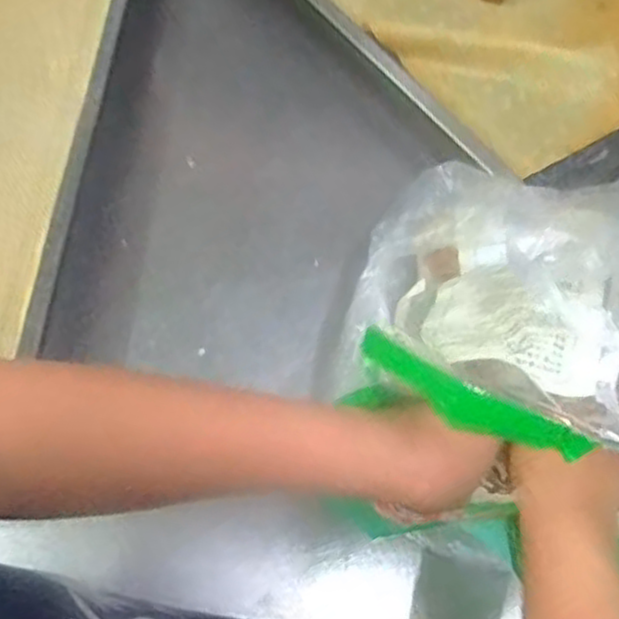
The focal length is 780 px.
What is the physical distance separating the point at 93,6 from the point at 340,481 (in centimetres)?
55.3

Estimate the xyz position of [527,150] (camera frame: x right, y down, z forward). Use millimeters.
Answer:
(196, -141, 697)

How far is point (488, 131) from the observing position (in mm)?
703

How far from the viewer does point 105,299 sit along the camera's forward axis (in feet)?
2.02

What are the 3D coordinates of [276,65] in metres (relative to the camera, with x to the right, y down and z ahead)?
(-0.029, -0.219, 0.723)

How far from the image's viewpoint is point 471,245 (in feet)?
1.81

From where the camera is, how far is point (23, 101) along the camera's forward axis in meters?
0.72

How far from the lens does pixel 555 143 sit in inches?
27.55

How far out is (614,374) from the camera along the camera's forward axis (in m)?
0.37

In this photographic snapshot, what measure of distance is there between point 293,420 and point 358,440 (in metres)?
0.03

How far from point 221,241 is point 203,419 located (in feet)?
1.03

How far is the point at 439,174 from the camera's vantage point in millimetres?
570

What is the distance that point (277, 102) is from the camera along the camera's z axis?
2.331 ft

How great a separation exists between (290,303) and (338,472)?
266 mm

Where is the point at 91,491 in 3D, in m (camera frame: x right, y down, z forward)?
(-0.093, 0.079, 0.336)

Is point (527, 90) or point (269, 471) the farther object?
point (527, 90)

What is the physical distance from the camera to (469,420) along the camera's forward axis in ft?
1.10
